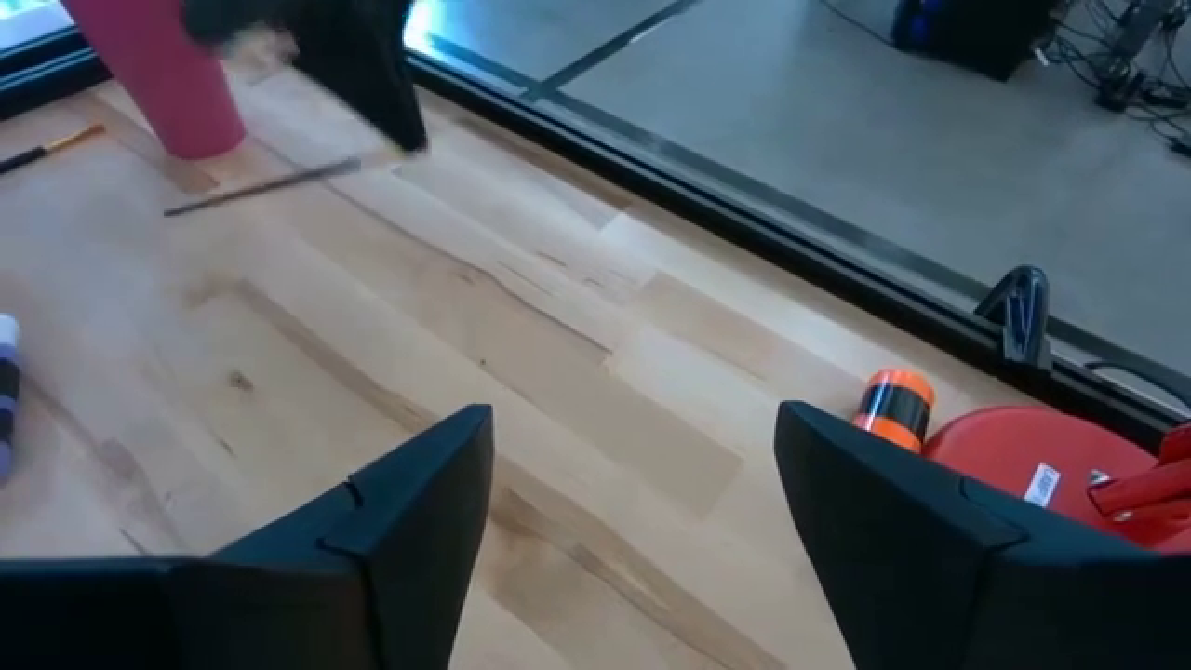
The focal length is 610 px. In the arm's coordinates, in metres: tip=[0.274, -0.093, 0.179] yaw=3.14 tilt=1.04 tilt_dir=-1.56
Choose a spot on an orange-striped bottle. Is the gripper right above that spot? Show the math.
Orange-striped bottle: pixel (899, 393)
Going straight down, the gripper lands at: (628, 656)
Gap right in the picture ≈ 0.143 m
Gap up in the picture ≈ 0.115 m
Picture right, in the arm's axes = (cos(yaw), sin(yaw)) = (cos(3.14), sin(3.14)) = (-1.000, 0.002)
Picture up, in the arm's axes = (-sin(yaw), cos(yaw)) = (-0.002, -1.000)
Move = gap right × picture right + gap up × picture up = 0.143 × (-1.000, 0.002) + 0.115 × (-0.002, -1.000) = (-0.143, -0.115) m
Target = tip + move = (0.274, -0.093) + (-0.143, -0.115) = (0.131, -0.208) m
Length of the move = √((-0.143)² + (-0.115)²) = 0.184 m
Lined up (within 0.02 m)? 0.184 ≥ 0.02, so no
